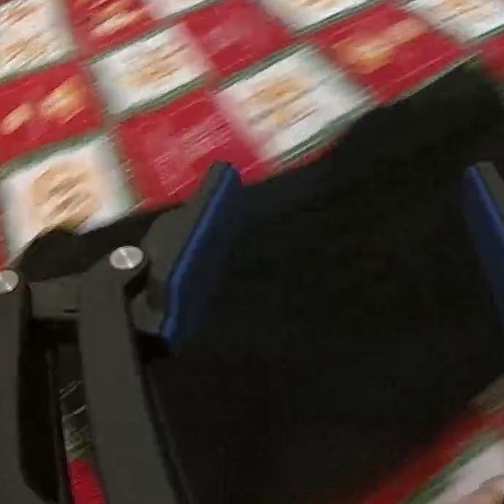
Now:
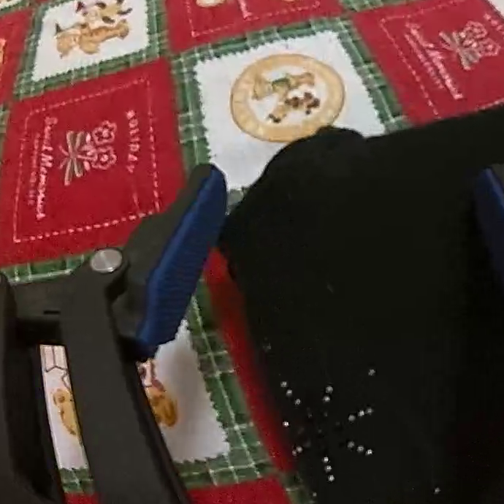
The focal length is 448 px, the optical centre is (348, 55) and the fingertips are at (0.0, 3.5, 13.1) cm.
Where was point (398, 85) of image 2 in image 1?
[142, 178]
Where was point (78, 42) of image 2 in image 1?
out of view
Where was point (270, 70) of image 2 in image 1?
[53, 177]
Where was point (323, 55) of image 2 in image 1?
[90, 162]
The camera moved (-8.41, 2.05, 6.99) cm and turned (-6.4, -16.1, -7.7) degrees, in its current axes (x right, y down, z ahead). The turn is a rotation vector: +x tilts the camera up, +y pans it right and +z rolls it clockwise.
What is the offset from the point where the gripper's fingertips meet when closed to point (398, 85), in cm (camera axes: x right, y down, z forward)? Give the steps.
Same point in image 1: (142, 178)
Lens distortion: too large to triangulate
Depth ≈ 20.6 cm
Right of the camera = (x − centre x) × depth / focal length = (398 − 348) × 20.6 / 448 = 2.3 cm
Down from the camera = (y − centre y) × depth / focal length = (85 − 55) × 20.6 / 448 = 1.4 cm
From the fingertips = (right, down, depth) − fingertips = (2.3, 1.4, 20.6) − (0.0, 3.5, 13.1) = (2.3, -2.1, 7.5) cm
Would the fingertips close on that exact spot? no
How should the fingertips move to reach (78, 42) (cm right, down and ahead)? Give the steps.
Same point in image 1: out of view, so can't triangulate
Depth ≈ 22.2 cm
Right of the camera ≈ -15.4 cm
Down from the camera ≈ -0.8 cm
From the fingertips = (right, down, depth) − fingertips = (-15.4, -0.8, 22.2) − (0.0, 3.5, 13.1) = (-15.4, -4.3, 9.1) cm
Would the fingertips close on that exact spot? no
